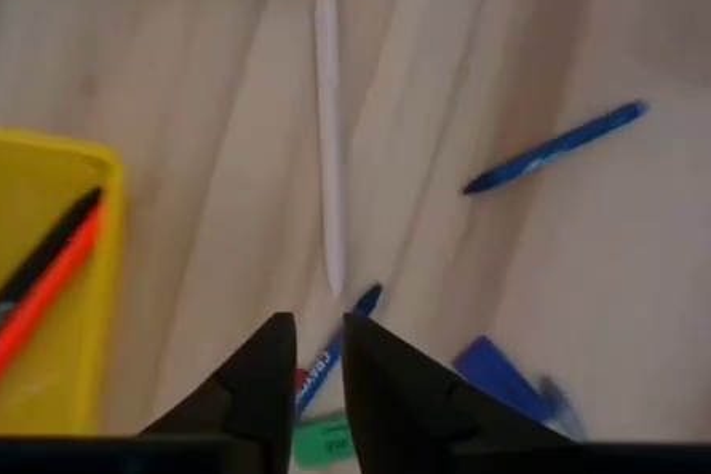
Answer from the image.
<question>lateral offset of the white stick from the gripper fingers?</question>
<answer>0.012 m right, roughly.</answer>
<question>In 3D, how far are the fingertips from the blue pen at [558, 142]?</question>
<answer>Around 0.182 m, I'd say.</answer>
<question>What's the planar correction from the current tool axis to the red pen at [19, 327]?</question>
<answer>It's 0.124 m left and 0.053 m down in the gripper's frame.</answer>
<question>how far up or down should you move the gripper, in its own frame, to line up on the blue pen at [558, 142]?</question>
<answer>It's 0.023 m up in the gripper's frame.</answer>
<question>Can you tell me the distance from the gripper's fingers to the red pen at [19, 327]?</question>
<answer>About 0.171 m from the red pen at [19, 327].</answer>
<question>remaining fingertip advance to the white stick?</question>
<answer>Approximately 0.143 m.</answer>
